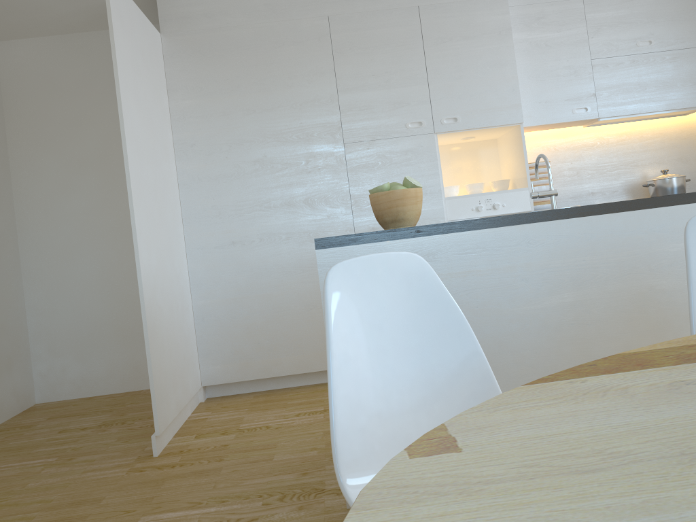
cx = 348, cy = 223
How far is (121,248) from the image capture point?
14.7 ft

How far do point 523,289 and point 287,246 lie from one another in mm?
2044

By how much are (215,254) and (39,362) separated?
1727mm

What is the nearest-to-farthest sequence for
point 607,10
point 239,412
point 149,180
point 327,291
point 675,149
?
point 327,291, point 149,180, point 239,412, point 607,10, point 675,149

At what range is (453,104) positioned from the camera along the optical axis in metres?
3.97

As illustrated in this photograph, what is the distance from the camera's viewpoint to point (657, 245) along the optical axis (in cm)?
216

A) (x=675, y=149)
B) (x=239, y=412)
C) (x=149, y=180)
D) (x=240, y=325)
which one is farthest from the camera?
(x=675, y=149)

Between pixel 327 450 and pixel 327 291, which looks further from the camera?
pixel 327 450

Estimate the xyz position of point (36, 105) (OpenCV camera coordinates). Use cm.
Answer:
(-232, -87, 448)

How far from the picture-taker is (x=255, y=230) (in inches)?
154

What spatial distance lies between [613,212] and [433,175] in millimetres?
1861

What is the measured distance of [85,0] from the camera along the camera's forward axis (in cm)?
397

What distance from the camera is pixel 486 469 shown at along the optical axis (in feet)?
1.73

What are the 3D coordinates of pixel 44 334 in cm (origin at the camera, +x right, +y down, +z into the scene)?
(-224, 82, 444)

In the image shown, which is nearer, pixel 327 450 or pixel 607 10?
pixel 327 450

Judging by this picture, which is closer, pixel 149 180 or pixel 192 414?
pixel 149 180

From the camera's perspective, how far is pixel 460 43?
398cm

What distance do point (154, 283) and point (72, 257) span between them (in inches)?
66.6

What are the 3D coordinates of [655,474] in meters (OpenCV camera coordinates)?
(0.24, 0.20, 0.48)

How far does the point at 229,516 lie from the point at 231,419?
1251mm

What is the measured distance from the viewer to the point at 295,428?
3082 millimetres

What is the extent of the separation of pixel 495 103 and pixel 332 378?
3.24 m

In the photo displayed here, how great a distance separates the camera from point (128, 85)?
310cm
